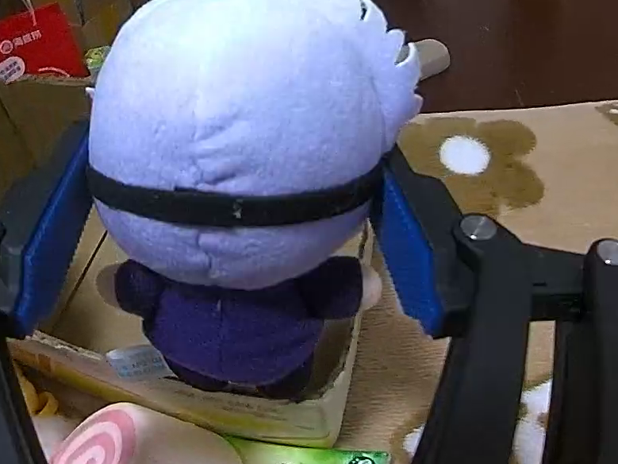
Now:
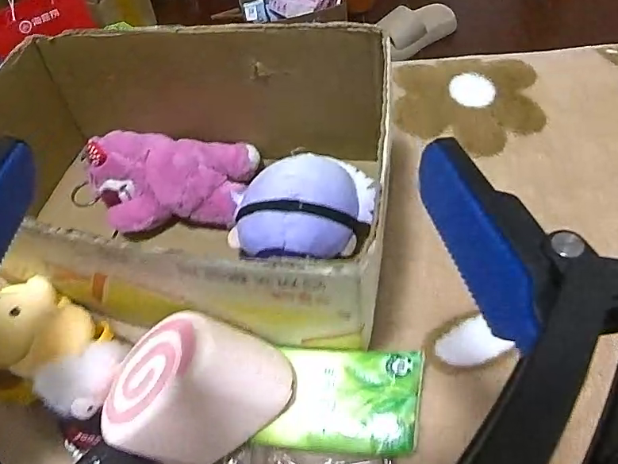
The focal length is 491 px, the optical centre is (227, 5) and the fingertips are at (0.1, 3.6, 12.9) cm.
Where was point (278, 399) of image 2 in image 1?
out of view
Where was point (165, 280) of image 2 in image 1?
[108, 376]
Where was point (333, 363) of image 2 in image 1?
[290, 459]
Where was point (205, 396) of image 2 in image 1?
out of view
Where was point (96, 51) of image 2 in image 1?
[57, 99]
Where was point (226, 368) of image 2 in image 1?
out of view
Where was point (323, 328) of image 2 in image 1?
[281, 432]
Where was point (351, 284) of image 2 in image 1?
[312, 412]
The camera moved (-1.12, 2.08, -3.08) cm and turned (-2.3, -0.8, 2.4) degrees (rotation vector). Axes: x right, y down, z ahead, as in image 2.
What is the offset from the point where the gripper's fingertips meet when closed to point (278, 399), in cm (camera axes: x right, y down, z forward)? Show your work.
Match in image 1: out of view, so can't triangulate
Depth by eye ≈ 15.4 cm
Right of the camera ≈ 2.1 cm
Down from the camera ≈ 16.3 cm
From the fingertips = (right, down, depth) - fingertips = (2.1, 16.3, 15.4) - (0.1, 3.6, 12.9) = (2.0, 12.7, 2.5) cm
Between the fingers? no
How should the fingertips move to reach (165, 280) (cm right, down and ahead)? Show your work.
Match in image 1: (108, 376)
Lens distortion: too large to triangulate
Depth by eye ≈ 17.7 cm
Right of the camera ≈ -2.5 cm
Down from the camera ≈ 11.3 cm
From the fingertips = (right, down, depth) - fingertips = (-2.5, 11.3, 17.7) - (0.1, 3.6, 12.9) = (-2.6, 7.7, 4.8) cm
Between the fingers? no
